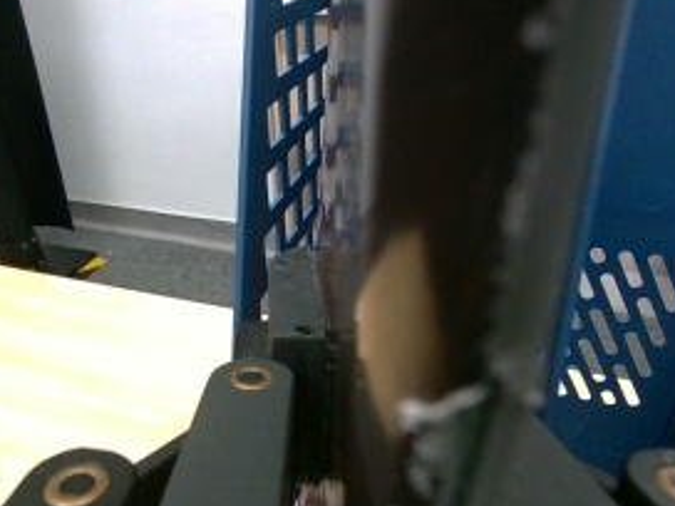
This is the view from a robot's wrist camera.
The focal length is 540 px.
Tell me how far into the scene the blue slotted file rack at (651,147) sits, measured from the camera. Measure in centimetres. 21.5 centimetres
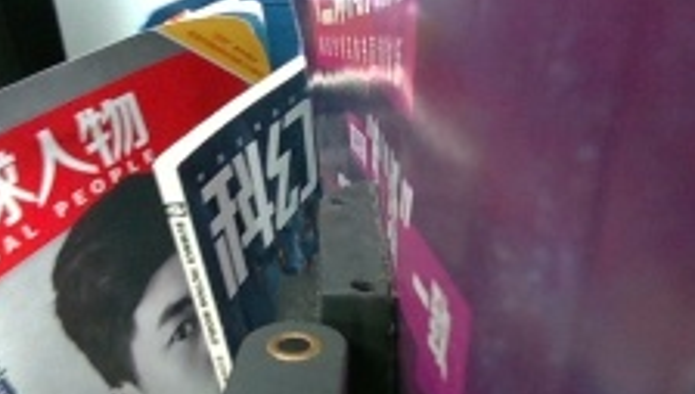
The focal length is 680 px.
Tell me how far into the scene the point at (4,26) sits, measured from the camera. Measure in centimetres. 157.5 centimetres
